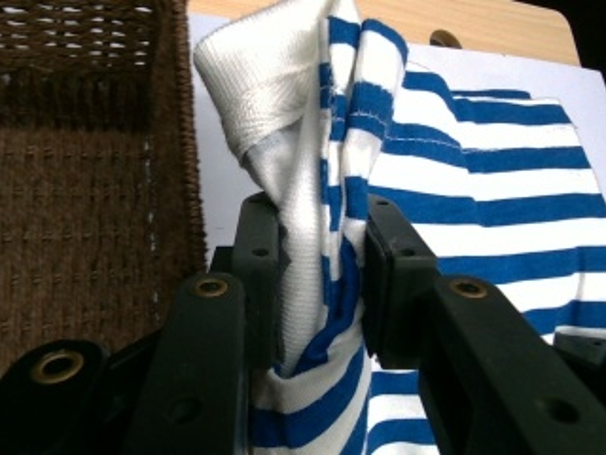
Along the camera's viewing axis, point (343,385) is 9.3 centimetres out.
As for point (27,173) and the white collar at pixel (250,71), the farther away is point (27,173).
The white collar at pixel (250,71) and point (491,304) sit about 7.3 centimetres from each other.
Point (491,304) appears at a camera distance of 7.2 centimetres.
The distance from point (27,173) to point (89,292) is 8.1 centimetres.
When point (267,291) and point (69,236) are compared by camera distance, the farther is point (69,236).
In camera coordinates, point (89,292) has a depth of 24.3 centimetres.
